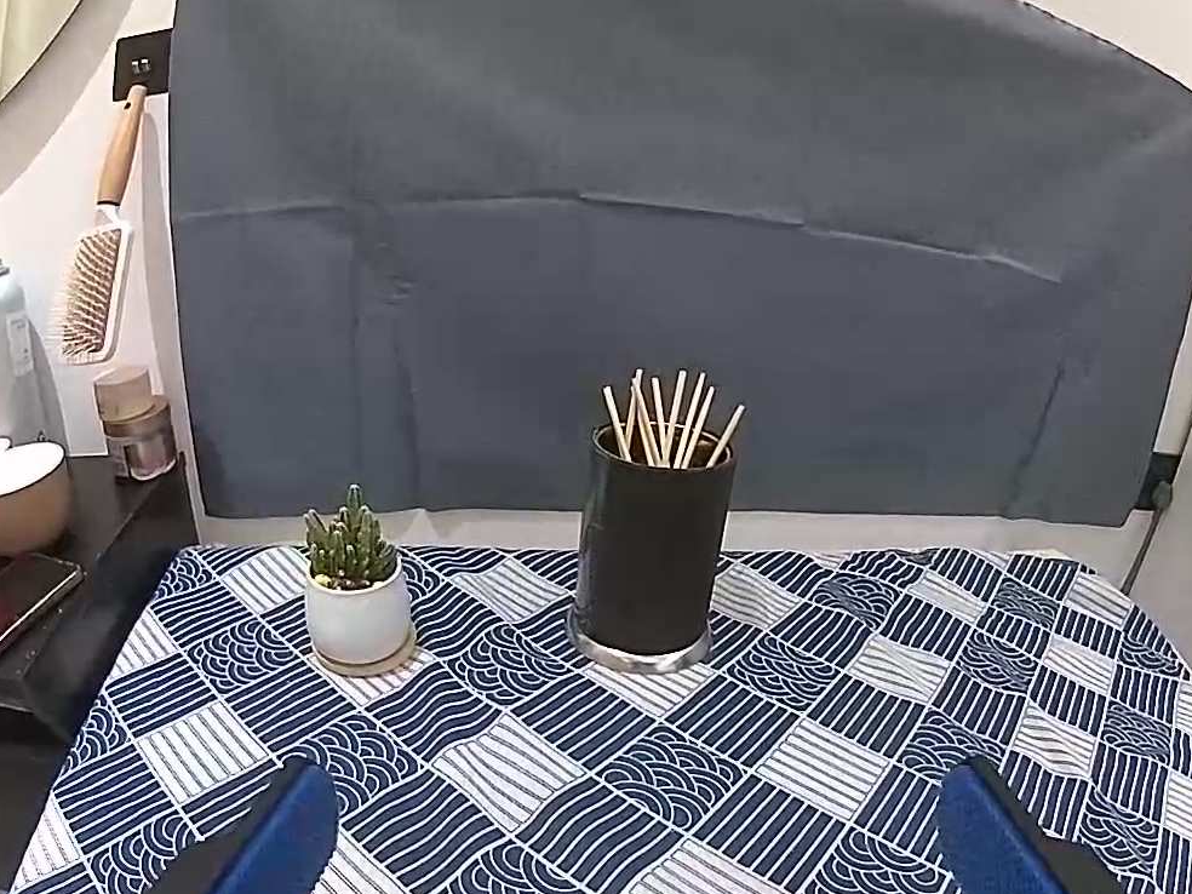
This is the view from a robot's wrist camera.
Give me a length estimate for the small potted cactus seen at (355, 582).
122 mm
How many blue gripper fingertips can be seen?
There are two blue gripper fingertips.
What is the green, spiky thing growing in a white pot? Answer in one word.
Cactus
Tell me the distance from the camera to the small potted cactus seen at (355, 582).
499 mm
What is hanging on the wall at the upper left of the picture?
A hairbrush with a wooden handle
